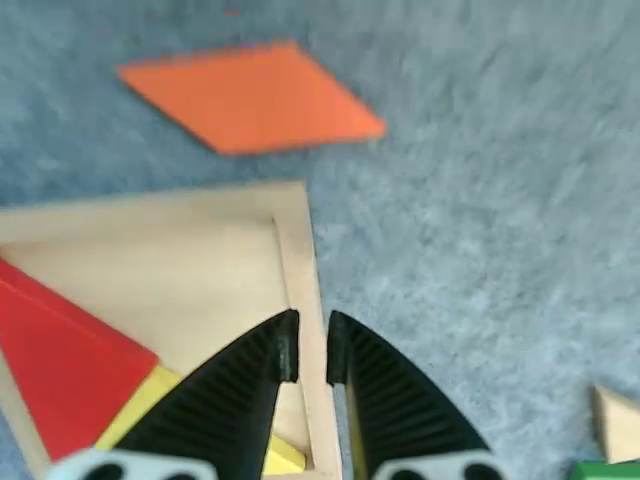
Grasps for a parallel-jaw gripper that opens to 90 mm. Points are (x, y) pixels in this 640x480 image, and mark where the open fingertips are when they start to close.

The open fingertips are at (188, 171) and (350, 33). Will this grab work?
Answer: Yes

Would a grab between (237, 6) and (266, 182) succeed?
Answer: Yes

